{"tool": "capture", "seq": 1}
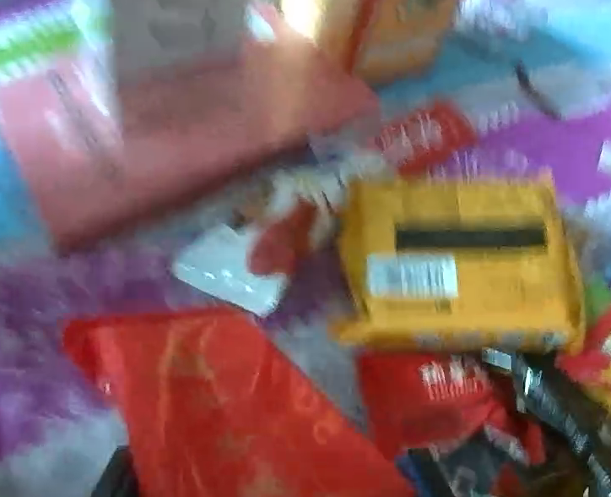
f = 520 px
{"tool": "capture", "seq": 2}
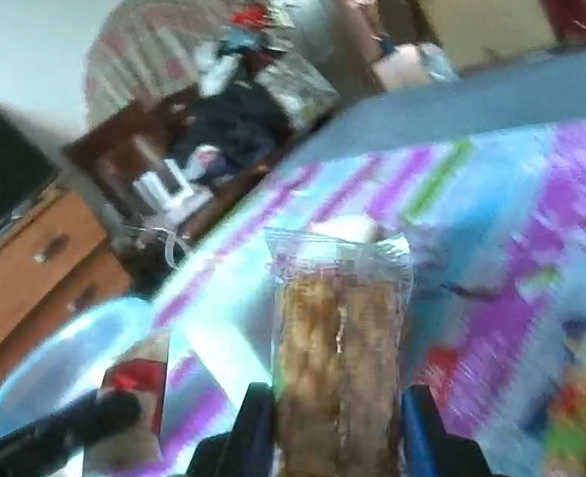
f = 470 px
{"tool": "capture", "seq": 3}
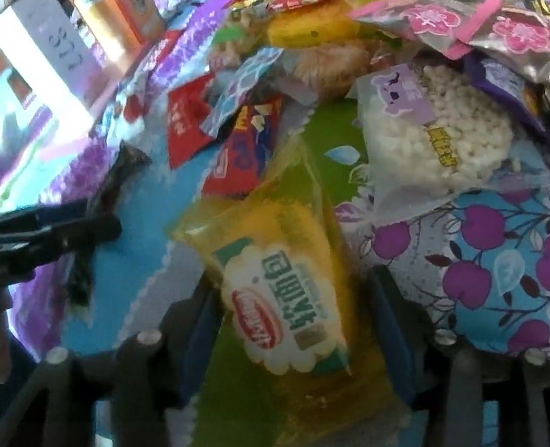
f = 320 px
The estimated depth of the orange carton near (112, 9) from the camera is 12.2 in.
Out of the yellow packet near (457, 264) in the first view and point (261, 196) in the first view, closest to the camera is the yellow packet near (457, 264) in the first view.
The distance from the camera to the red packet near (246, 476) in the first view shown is 3.9 in.
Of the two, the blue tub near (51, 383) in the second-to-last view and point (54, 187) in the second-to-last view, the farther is point (54, 187) in the second-to-last view.
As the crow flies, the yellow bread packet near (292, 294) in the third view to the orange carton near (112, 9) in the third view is 16.6 in.
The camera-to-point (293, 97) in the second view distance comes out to 84.2 in.
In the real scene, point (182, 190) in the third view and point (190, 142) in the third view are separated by 1.6 in, point to point.
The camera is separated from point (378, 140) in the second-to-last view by 41.2 in.
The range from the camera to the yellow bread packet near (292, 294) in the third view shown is 3.6 in.
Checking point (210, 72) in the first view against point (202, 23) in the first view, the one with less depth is point (202, 23) in the first view.
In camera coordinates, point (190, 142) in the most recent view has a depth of 8.7 in.
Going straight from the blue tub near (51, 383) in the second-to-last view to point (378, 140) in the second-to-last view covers 33.1 in.
